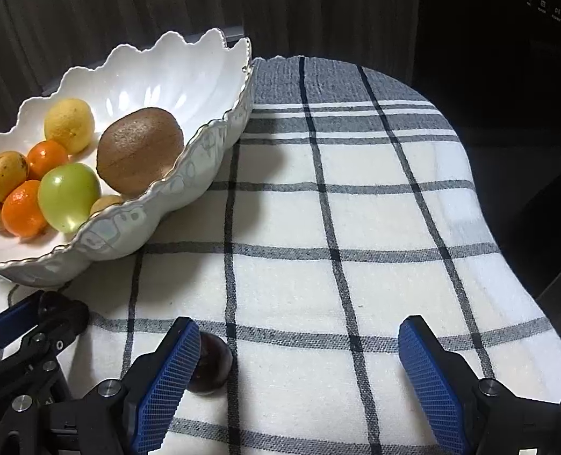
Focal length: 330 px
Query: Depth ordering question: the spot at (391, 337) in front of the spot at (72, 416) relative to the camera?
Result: No.
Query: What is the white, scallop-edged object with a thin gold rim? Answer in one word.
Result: Bowl
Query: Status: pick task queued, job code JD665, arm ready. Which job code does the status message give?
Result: JD665
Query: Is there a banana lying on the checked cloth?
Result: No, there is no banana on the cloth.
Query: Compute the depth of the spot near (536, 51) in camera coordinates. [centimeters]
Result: 27.8
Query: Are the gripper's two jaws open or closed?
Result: The gripper's jaws are open.
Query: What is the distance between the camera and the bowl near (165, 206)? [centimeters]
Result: 16.2
